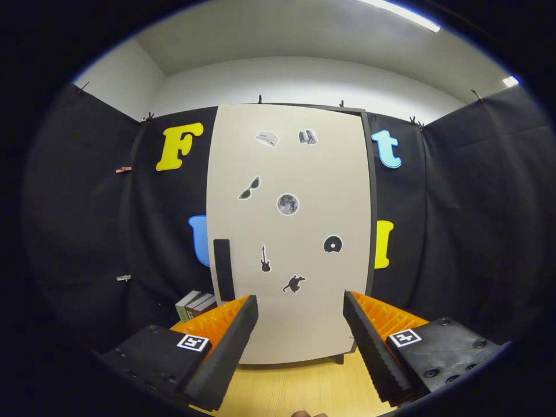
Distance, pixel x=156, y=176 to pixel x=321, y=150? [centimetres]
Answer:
97.4 cm or so.
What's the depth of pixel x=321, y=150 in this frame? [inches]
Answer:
The camera is 14.6 in from pixel x=321, y=150.
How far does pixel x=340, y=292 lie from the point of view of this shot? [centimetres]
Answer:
It's 35.7 cm away.
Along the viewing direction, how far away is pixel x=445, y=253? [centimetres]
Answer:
The depth is 70.9 cm.
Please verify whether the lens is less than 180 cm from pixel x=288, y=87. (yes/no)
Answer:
Yes
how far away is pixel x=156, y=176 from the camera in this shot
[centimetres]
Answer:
Around 92.9 cm.
